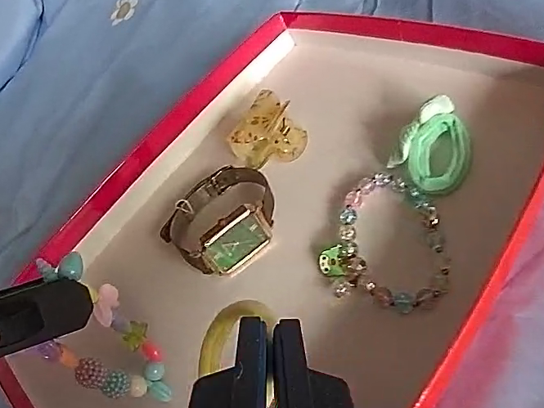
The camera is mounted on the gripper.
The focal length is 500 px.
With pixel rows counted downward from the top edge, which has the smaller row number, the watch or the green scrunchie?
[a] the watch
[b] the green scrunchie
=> [b] the green scrunchie
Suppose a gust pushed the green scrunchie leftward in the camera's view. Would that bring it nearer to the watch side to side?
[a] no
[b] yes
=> [b] yes
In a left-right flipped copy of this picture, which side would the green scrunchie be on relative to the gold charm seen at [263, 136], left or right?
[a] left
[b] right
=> [a] left
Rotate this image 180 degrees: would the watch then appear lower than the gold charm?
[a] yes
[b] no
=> [b] no
